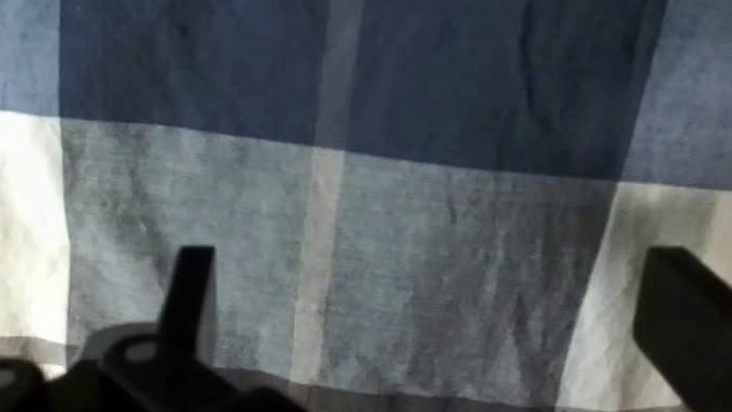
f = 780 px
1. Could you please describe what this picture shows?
Dark, blurry gripper parts appear at the lower left and right edges in front of a creased cloth with broad navy, grey and cream checks.
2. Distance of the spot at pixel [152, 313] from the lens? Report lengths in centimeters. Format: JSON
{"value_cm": 23.5}
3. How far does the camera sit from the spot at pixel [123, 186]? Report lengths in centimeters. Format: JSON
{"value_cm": 22.2}
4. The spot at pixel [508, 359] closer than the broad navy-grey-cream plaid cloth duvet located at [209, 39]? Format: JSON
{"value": false}
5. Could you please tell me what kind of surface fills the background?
Wrinkled plaid fabric
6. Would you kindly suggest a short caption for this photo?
Gripper over navy, grey and cream plaid cloth
